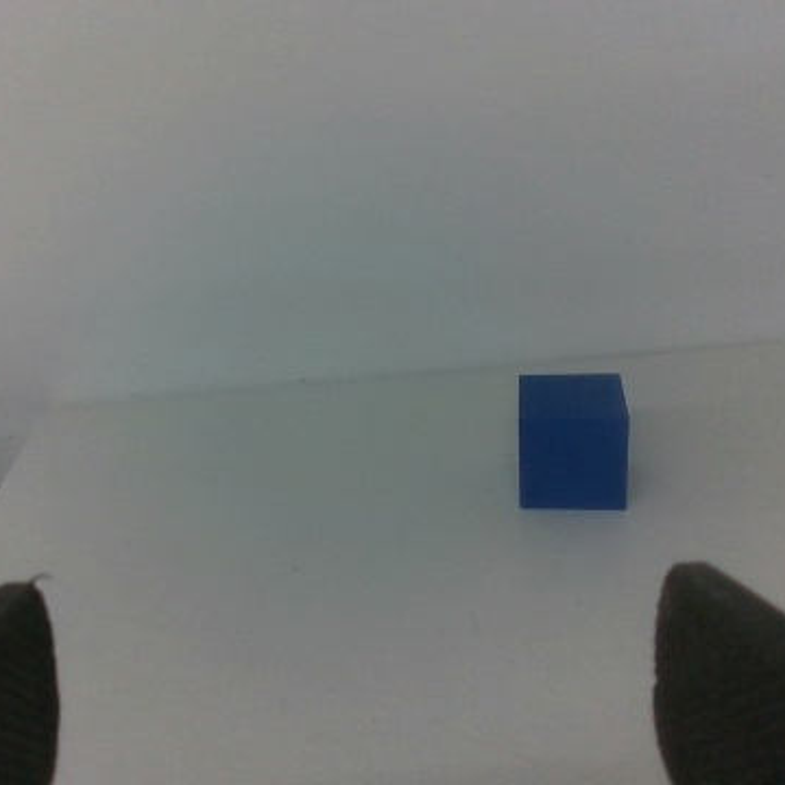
> For this image, determine the depth of the blue cube located at (572, 406). No need to be exact.
48 cm.
> Does the blue cube located at (572, 406) measure wider than 2 cm across? Reply YES or NO.
YES
